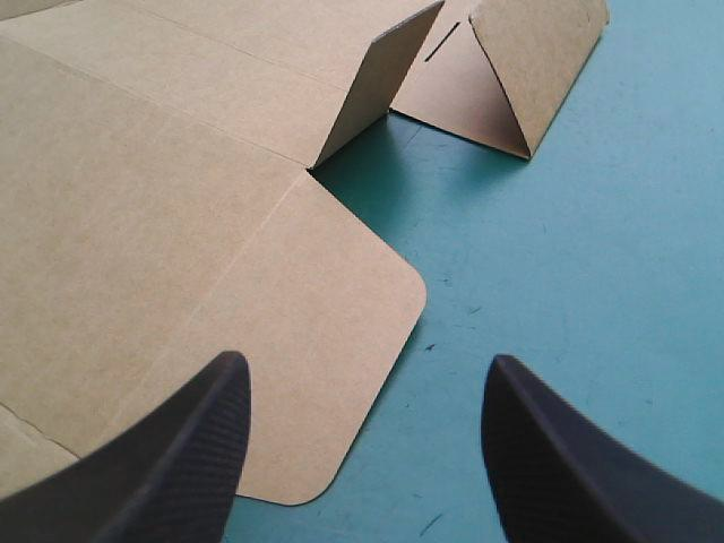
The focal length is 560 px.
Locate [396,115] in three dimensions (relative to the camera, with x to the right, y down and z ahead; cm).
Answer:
(2.5, -8.9, 38.6)

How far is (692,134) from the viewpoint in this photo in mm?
376

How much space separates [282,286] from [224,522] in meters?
0.194

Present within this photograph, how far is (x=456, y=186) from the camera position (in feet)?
1.136

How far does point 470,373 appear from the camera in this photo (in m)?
0.270

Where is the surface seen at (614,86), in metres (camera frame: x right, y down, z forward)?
(0.184, -0.115, 0.407)

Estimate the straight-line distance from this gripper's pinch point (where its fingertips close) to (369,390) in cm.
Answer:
14.6

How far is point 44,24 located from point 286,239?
0.291 metres

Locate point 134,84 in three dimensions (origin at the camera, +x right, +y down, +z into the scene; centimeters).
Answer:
(-15.9, -11.3, 39.5)

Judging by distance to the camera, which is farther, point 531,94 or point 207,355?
point 531,94

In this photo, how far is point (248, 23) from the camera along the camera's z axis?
0.446 meters

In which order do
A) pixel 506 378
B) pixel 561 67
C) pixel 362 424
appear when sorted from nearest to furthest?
1. pixel 506 378
2. pixel 362 424
3. pixel 561 67

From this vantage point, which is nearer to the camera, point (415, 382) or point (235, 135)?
point (415, 382)

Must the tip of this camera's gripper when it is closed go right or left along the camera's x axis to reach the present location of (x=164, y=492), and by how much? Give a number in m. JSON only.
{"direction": "left", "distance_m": 0.027}

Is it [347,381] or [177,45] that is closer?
[347,381]

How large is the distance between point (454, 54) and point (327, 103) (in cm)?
11.3

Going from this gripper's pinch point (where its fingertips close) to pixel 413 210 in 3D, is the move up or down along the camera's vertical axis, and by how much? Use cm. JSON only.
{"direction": "up", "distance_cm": 5.3}

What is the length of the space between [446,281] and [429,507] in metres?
0.114

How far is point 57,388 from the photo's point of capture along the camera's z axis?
0.261 m

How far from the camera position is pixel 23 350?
0.272 metres

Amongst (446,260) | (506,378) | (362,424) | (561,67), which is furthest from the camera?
(561,67)

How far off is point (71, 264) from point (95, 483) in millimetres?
262

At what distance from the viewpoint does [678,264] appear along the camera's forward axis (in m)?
0.311

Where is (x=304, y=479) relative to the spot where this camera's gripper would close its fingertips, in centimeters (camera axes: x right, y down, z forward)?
(-2.5, 6.7, 11.7)

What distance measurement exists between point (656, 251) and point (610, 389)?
95 millimetres

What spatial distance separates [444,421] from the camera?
256mm

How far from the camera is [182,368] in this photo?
0.268 metres
